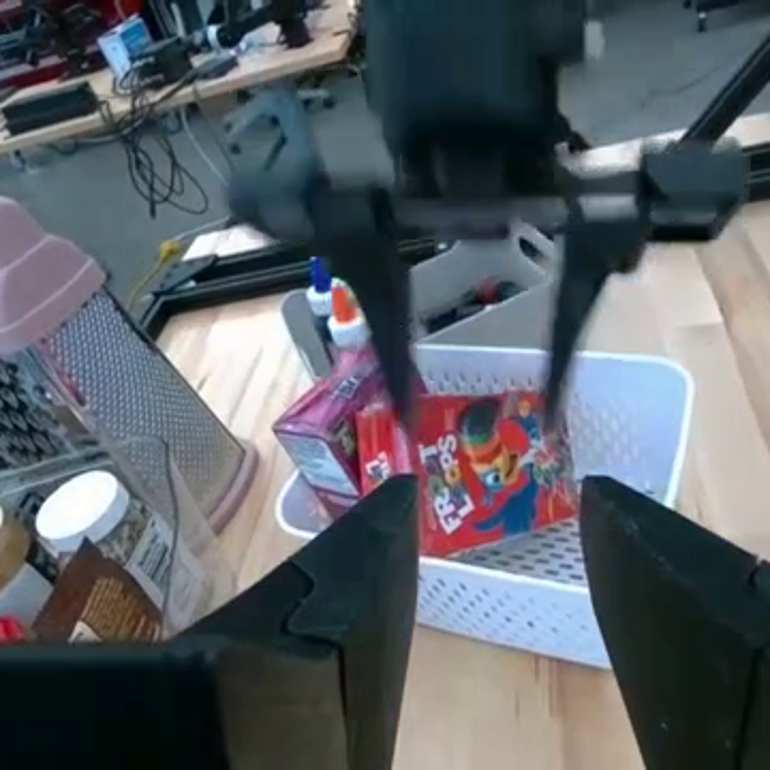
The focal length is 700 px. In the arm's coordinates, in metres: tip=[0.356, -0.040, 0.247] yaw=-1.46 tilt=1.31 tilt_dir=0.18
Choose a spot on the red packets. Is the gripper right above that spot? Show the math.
Red packets: at (488, 471)
Where the gripper would land: below the image
Offset right in the image ≈ -0.023 m
Offset up in the image ≈ 0.186 m
Image right, in the arm's axes = (cos(yaw), sin(yaw)) = (cos(-1.46), sin(-1.46)) = (0.111, -0.994)
Image up, in the arm's axes = (-sin(yaw), cos(yaw)) = (0.994, 0.111)
Move = offset right × image right + offset up × image up = -0.023 × (0.111, -0.994) + 0.186 × (0.994, 0.111) = (0.182, 0.044) m
Target = tip + move = (0.356, -0.040) + (0.182, 0.044) = (0.538, 0.004) m
Length of the move = √(0.182² + 0.044²) = 0.187 m
Lined up (within 0.02 m)? 0.187 ≥ 0.02, so no
